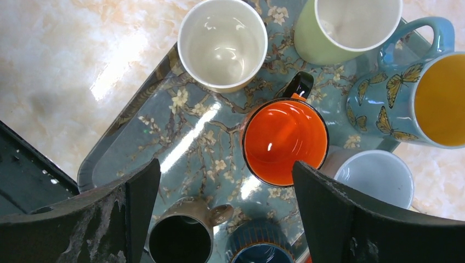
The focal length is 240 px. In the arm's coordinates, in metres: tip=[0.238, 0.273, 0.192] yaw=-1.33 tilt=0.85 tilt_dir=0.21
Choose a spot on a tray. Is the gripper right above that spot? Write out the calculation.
Tray: at (178, 120)
Spot straight below the gripper: (224, 145)
Gap right in the picture ≈ -0.062 m
Gap up in the picture ≈ 0.033 m
Picture right, in the arm's axes = (cos(yaw), sin(yaw)) = (cos(-1.33), sin(-1.33)) = (0.238, -0.971)
Picture up, in the arm's axes = (-sin(yaw), cos(yaw)) = (0.971, 0.238)
Move = gap right × picture right + gap up × picture up = -0.062 × (0.238, -0.971) + 0.033 × (0.971, 0.238) = (0.017, 0.068) m
New position = tip + move = (0.238, 0.273) + (0.017, 0.068) = (0.255, 0.341) m
Length of the move = √(0.017² + 0.068²) = 0.070 m
Lined up (within 0.02 m)? 0.070 ≥ 0.02, so no
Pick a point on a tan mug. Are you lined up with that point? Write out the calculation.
Tan mug: at (181, 233)
Spot straight below the gripper: (224, 145)
Gap right in the picture ≈ -0.054 m
Gap up in the picture ≈ -0.105 m
Picture right, in the arm's axes = (cos(yaw), sin(yaw)) = (cos(-1.33), sin(-1.33)) = (0.238, -0.971)
Picture up, in the arm's axes = (-sin(yaw), cos(yaw)) = (0.971, 0.238)
Move = gap right × picture right + gap up × picture up = -0.054 × (0.238, -0.971) + (-0.105) × (0.971, 0.238) = (-0.115, 0.027) m
New position = tip + move = (0.238, 0.273) + (-0.115, 0.027) = (0.123, 0.300) m
Length of the move = √((-0.115)² + 0.027²) = 0.118 m
Lined up (within 0.02 m)? 0.118 ≥ 0.02, so no
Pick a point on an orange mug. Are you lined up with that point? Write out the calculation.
Orange mug: at (284, 139)
Spot straight below the gripper: (224, 145)
Gap right in the picture ≈ 0.079 m
Gap up in the picture ≈ 0.008 m
Picture right, in the arm's axes = (cos(yaw), sin(yaw)) = (cos(-1.33), sin(-1.33)) = (0.238, -0.971)
Picture up, in the arm's axes = (-sin(yaw), cos(yaw)) = (0.971, 0.238)
Move = gap right × picture right + gap up × picture up = 0.079 × (0.238, -0.971) + 0.008 × (0.971, 0.238) = (0.027, -0.075) m
New position = tip + move = (0.238, 0.273) + (0.027, -0.075) = (0.265, 0.198) m
Length of the move = √(0.027² + (-0.075)²) = 0.080 m
Lined up (within 0.02 m)? 0.080 ≥ 0.02, so no
